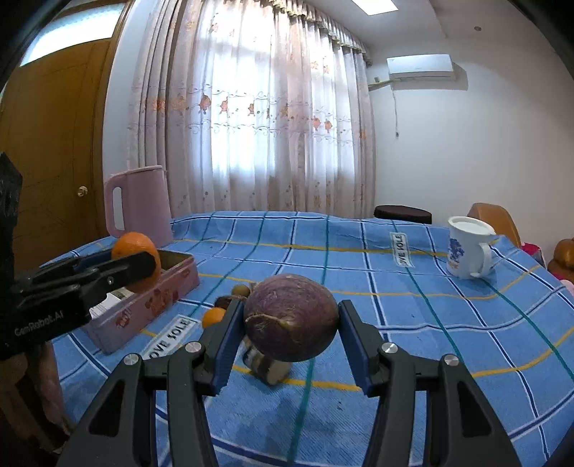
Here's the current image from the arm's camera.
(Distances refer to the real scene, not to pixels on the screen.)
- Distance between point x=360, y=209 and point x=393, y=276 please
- 2090 mm
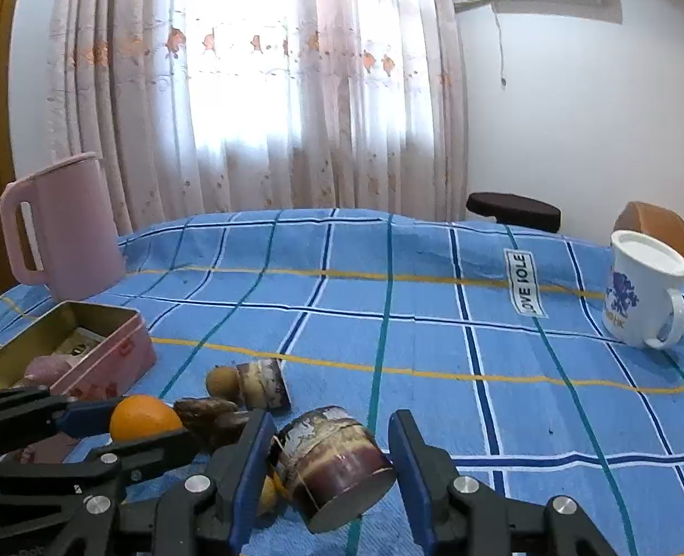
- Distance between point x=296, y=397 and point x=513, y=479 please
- 148 mm
